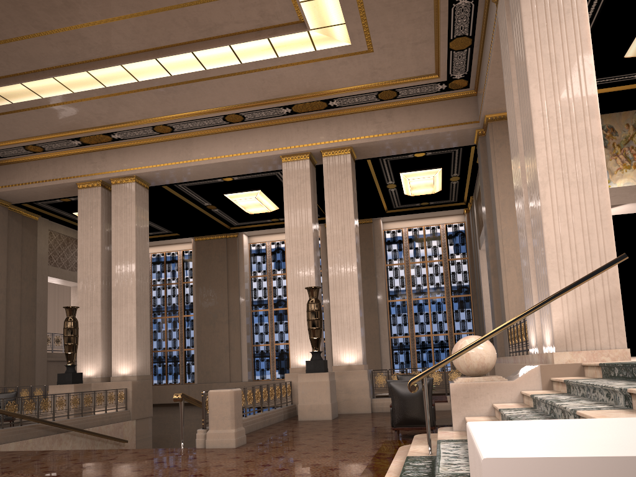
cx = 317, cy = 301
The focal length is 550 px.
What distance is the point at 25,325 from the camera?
16684 mm

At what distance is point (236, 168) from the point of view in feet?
47.1

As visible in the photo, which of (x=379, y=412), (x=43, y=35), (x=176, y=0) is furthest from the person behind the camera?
(x=379, y=412)

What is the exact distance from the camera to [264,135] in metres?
13.7

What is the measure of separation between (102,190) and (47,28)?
5296mm

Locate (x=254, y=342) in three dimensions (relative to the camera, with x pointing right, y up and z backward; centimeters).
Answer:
(-242, -158, -2104)

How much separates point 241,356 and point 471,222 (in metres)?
9.53

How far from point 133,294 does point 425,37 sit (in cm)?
916

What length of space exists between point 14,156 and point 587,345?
15.2 m

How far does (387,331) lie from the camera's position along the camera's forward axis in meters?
19.4

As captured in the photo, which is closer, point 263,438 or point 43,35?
point 263,438

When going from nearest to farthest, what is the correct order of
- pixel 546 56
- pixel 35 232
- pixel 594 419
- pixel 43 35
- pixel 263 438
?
pixel 594 419
pixel 546 56
pixel 263 438
pixel 43 35
pixel 35 232

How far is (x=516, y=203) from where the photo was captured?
7.66 metres

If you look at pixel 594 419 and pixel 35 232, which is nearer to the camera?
pixel 594 419

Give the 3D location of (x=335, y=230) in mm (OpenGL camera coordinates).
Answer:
(411, 1699, -13174)

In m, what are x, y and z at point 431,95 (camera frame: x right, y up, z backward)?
(2.66, 4.80, -12.78)

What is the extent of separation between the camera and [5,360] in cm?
1579

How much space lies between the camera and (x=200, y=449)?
7.67 metres

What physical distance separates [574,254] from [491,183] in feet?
22.1

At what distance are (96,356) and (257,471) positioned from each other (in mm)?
9895

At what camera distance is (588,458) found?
48.8 inches

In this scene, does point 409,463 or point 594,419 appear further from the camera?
point 409,463

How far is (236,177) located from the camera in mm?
15491
